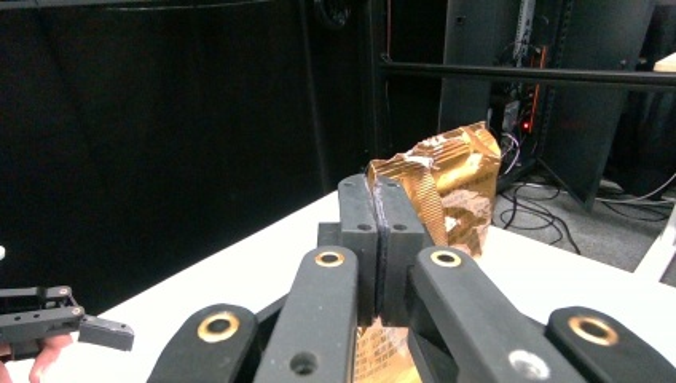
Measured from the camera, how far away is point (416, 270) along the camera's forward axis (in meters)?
0.072

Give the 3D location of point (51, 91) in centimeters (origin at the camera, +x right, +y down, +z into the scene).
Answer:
(-70.2, -24.4, 84.5)

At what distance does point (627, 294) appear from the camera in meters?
0.373

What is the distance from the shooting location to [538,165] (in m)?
1.931

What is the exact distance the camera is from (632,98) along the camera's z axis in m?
1.595

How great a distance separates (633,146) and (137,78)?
6.802 ft

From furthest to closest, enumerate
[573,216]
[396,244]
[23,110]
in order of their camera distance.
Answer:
[573,216] > [23,110] > [396,244]

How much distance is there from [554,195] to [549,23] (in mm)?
834

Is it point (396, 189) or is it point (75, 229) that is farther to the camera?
point (75, 229)

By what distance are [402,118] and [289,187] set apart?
0.578 metres

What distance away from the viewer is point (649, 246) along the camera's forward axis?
1.368 meters

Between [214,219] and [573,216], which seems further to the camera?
[573,216]

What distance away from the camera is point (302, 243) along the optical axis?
513 mm

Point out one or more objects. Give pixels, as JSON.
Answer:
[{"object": "crinkled gold packet", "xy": [448, 171]}]

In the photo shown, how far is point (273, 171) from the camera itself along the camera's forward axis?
4.437 feet

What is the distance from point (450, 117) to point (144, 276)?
126.8cm

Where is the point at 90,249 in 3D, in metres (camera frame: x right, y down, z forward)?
(-0.710, 0.168, 0.987)

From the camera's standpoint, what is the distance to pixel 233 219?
1.287 meters
